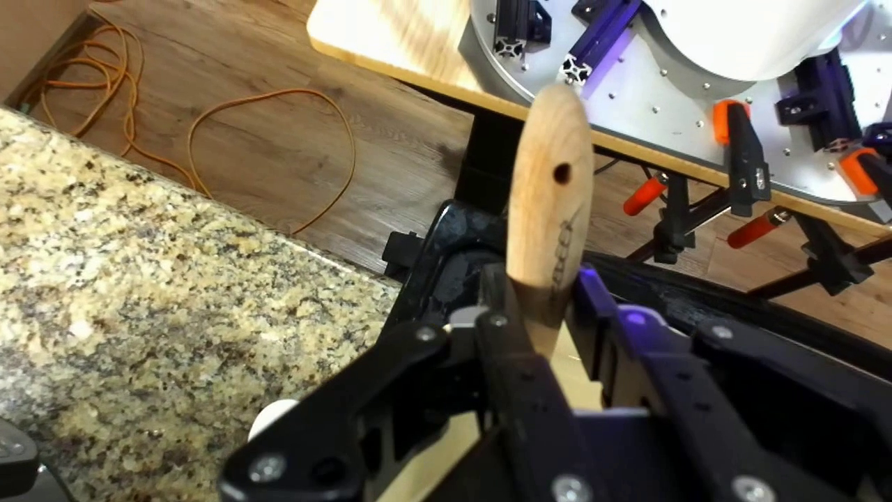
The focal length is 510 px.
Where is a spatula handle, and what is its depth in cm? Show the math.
Position in the image: (551, 195)
Endpoints: (507, 213), (588, 227)
Size in pixels = sqrt((588 - 507)^2 + (227 - 213)^2) = 82 px
Real size: about 2.4 cm
Distance from the camera = focal length * real size / size in pixels = 510 * 2.4 / 82 = 14.9 cm
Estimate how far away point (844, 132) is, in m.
0.425
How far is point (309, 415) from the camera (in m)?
0.093
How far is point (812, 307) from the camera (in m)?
1.388
